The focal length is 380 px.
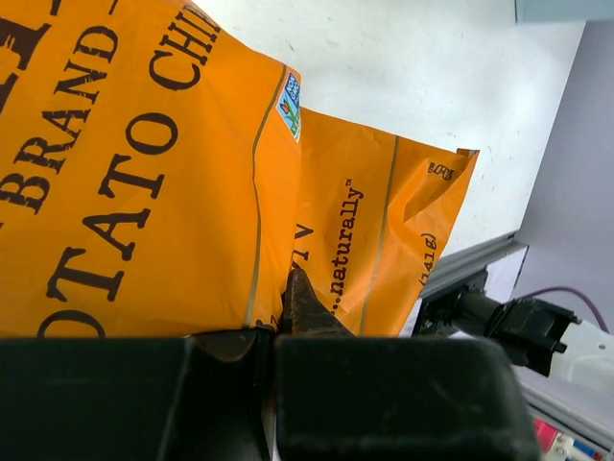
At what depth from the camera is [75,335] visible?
0.250ft

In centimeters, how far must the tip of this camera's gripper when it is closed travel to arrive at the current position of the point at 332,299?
2.1

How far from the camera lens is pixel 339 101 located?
27.7 centimetres

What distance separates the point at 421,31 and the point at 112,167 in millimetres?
312

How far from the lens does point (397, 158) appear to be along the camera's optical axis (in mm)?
179

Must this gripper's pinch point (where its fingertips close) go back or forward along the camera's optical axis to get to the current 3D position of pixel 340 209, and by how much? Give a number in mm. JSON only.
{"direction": "forward", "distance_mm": 20}

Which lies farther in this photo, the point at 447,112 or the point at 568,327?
the point at 568,327

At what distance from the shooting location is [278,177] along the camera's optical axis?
0.393 feet

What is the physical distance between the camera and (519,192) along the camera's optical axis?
2.020 feet

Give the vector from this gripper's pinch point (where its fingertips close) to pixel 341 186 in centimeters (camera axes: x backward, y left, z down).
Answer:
(-2.4, -2.4, -3.8)

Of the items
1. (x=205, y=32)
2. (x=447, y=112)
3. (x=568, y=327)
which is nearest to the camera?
(x=205, y=32)

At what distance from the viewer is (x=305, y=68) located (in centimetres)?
24.7

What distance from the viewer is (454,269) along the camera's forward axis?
0.54 metres

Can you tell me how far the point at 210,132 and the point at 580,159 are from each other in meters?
0.76

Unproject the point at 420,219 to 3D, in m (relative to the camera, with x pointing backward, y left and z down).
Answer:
(-0.173, -0.056, -0.007)

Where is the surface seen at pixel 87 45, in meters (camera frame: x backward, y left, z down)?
(-0.093, 0.053, -0.047)

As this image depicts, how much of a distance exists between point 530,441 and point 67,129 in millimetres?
101

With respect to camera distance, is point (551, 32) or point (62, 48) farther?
point (551, 32)

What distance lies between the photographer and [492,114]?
1.495 ft

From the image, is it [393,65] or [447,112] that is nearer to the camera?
[393,65]

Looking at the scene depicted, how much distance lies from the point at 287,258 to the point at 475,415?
0.09m

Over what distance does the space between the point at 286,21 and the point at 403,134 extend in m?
0.16

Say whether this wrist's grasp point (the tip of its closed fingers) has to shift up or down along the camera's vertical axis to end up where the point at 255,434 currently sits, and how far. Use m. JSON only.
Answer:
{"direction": "down", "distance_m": 0.024}

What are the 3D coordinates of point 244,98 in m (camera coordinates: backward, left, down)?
(-0.111, 0.016, -0.040)

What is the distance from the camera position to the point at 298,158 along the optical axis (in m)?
0.14

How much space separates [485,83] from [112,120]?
0.44 metres

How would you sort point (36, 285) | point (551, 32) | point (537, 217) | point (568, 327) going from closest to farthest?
point (36, 285)
point (568, 327)
point (551, 32)
point (537, 217)
